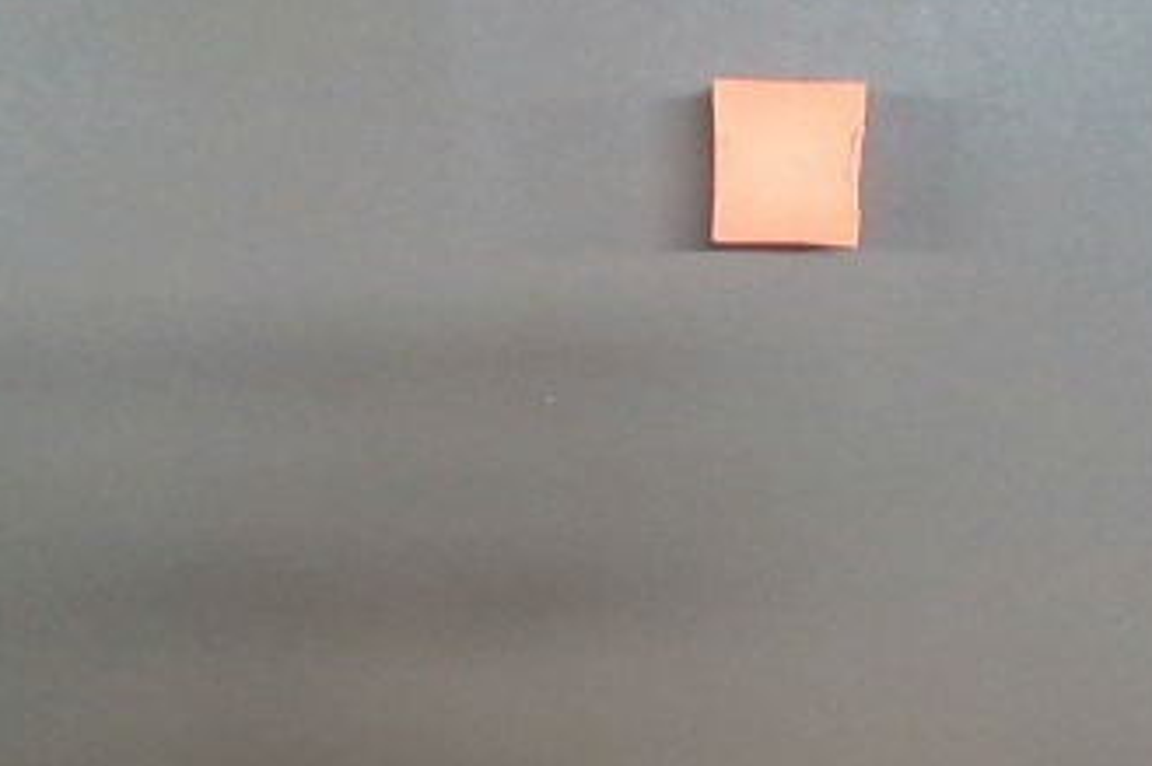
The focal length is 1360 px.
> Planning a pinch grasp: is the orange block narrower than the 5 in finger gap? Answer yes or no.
yes
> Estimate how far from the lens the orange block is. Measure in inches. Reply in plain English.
In camera coordinates, the orange block has a depth of 21.1 in.
